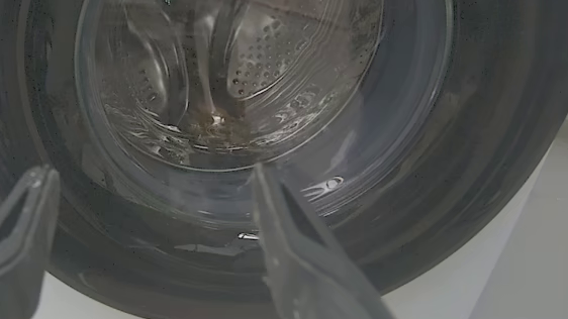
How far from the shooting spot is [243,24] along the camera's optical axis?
44.4 centimetres

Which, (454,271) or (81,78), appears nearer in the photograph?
(81,78)

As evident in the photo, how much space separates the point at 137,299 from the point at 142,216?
7.9 centimetres

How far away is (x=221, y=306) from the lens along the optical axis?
48.9 centimetres

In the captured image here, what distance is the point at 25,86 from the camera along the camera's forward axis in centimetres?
34.4

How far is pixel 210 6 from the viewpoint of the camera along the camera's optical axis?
42.5 cm

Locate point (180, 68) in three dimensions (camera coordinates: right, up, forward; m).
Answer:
(-0.094, 0.085, 0.449)

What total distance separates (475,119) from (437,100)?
0.117 feet

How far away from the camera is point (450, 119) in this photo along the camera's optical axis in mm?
471

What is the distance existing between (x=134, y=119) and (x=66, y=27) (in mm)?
121

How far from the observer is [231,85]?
475mm

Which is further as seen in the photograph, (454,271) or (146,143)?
(454,271)

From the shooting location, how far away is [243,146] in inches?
19.97

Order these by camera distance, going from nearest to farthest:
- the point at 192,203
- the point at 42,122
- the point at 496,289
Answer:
1. the point at 42,122
2. the point at 192,203
3. the point at 496,289

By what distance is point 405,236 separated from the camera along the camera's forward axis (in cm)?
50.7

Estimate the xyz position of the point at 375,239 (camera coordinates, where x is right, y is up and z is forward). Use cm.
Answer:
(8.4, -7.6, 50.4)

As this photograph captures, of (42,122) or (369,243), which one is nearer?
(42,122)

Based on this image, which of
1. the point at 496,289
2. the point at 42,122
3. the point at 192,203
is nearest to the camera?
the point at 42,122

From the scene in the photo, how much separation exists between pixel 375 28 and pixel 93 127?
10.38 inches

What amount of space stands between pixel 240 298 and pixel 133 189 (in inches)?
5.89

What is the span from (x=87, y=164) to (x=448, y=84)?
1.036 ft

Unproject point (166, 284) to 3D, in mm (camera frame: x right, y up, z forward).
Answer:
(-111, -119, 466)

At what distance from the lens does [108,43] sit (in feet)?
1.299
